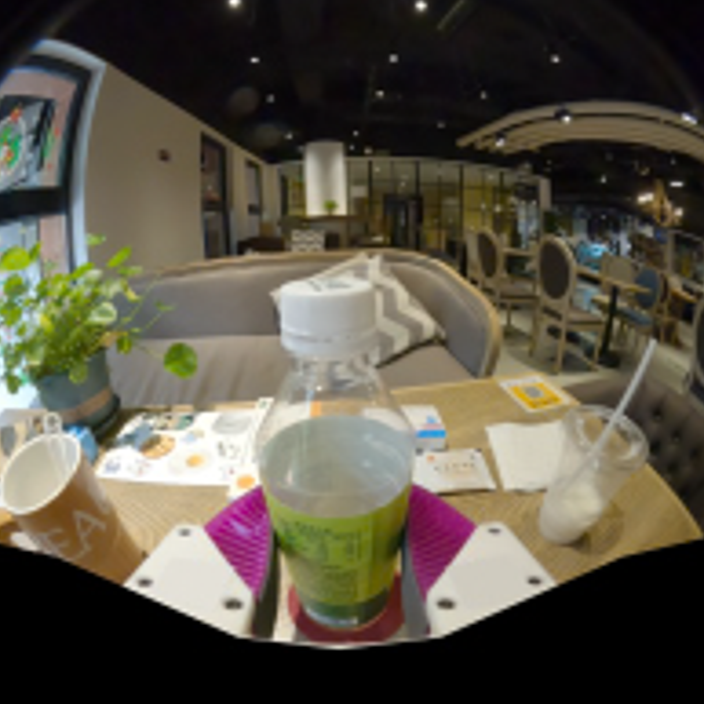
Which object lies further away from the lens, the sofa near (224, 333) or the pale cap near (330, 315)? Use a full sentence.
Between the sofa near (224, 333) and the pale cap near (330, 315), the object deeper in the scene is the sofa.
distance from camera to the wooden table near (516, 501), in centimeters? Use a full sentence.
From the viewpoint of this photo, the wooden table near (516, 501) is 26.0 cm away.
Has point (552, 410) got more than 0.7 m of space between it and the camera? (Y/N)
N
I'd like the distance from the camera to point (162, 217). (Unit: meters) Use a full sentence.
The estimated depth of point (162, 217) from the camera is 2.094 m.
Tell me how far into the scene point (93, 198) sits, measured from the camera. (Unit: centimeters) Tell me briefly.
From the lens, point (93, 198) is about 116.8 cm away.
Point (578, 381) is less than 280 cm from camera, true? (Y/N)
Y
